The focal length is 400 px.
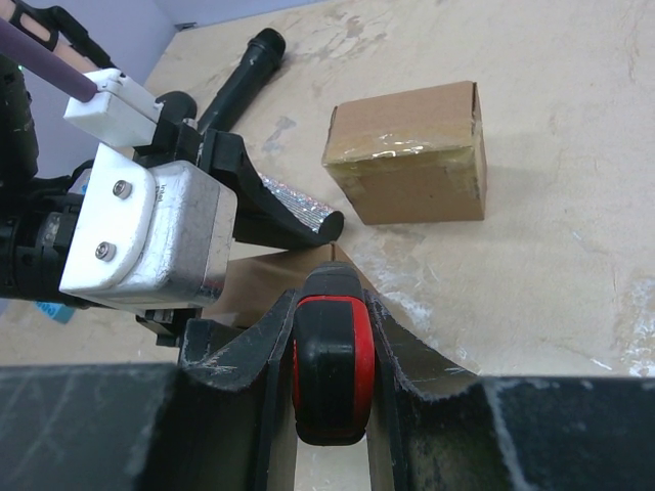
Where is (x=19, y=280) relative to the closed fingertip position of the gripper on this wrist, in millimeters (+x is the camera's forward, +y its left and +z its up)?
(32, 142, 5)

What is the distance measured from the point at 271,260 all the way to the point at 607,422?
0.260 metres

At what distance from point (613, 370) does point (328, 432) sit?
0.252 metres

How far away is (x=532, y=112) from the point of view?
1.239 ft

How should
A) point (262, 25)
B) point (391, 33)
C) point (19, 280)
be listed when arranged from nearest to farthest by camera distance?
point (19, 280), point (391, 33), point (262, 25)

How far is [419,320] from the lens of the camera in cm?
32.9

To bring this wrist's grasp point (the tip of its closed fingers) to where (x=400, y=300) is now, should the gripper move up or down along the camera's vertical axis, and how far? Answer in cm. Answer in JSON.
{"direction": "down", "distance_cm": 2.3}

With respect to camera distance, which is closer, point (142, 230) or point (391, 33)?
point (142, 230)

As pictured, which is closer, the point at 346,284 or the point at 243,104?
the point at 346,284

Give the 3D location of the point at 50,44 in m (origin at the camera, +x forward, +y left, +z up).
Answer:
(0.448, 0.321, 0.234)

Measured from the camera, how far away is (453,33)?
467 millimetres

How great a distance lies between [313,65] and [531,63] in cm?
27.3

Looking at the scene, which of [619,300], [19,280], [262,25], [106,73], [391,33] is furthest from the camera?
[262,25]

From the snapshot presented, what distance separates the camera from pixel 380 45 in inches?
19.99

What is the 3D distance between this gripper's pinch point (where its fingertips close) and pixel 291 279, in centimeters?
12.3

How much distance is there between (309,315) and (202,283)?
1.52 inches

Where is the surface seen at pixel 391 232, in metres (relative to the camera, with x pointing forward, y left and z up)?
(0.377, -0.052, 0.018)

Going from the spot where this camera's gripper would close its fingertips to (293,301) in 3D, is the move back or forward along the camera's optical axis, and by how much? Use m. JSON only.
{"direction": "back", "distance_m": 0.021}

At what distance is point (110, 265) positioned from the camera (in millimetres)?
115

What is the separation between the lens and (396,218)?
0.369 meters

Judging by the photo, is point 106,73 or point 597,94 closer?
point 106,73

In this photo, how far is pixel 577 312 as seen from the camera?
0.287 m

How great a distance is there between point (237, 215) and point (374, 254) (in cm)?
17.2

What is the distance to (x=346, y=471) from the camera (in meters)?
0.298

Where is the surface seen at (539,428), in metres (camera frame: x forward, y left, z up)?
(0.031, -0.016, -0.014)

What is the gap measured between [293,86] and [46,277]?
0.432 m

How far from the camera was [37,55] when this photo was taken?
0.100 metres
